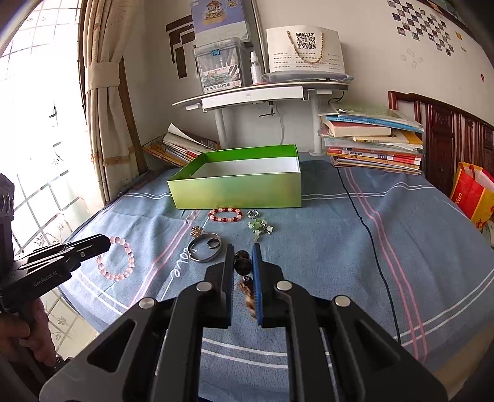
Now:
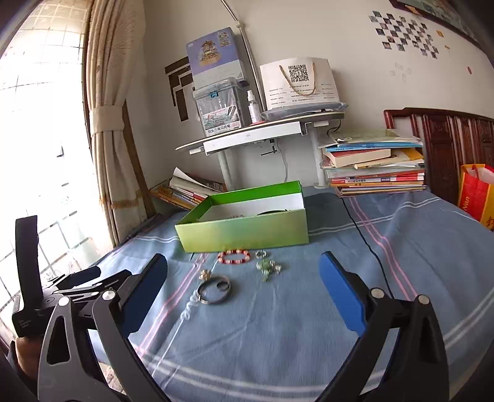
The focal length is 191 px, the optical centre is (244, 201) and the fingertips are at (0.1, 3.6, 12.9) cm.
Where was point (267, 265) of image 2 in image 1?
[259, 225]
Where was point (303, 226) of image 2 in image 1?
[296, 189]
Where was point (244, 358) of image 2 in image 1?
[233, 320]
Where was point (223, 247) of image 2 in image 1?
[215, 204]
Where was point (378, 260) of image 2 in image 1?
[369, 233]
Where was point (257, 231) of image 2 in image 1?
[250, 190]
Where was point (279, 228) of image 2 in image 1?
[273, 190]
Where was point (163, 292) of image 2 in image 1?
[152, 250]
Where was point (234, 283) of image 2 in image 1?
[225, 241]
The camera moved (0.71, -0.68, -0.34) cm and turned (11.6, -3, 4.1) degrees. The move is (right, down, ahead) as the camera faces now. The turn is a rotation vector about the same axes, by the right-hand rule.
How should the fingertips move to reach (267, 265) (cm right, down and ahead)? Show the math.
In image 1: (259, 225)
Lens distortion: small
With the camera's turn undone = (259, 225) rotated by (-11.6, 3, -4.1) degrees = (273, 265)
Parallax in x = 273 − 267 = 6 px, too small to triangulate
Estimated depth ≈ 30.0 cm
Right of the camera ≈ 3.9 cm
Down from the camera ≈ 10.6 cm
From the fingertips = (right, down, depth) − fingertips = (3.9, 10.6, 30.0) − (0.1, 3.6, 12.9) = (3.8, 7.0, 17.1) cm
Between the fingers? no
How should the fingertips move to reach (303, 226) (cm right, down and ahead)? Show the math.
In image 1: (296, 189)
Lens distortion: small
With the camera's turn undone = (296, 189) rotated by (-11.6, 3, -4.1) degrees = (308, 224)
Parallax in x = 308 − 303 = 5 px, too small to triangulate
Estimated depth ≈ 33.1 cm
Right of the camera ≈ 10.7 cm
Down from the camera ≈ 4.5 cm
From the fingertips = (right, down, depth) − fingertips = (10.7, 4.5, 33.1) − (0.1, 3.6, 12.9) = (10.6, 0.9, 20.2) cm
Between the fingers? no
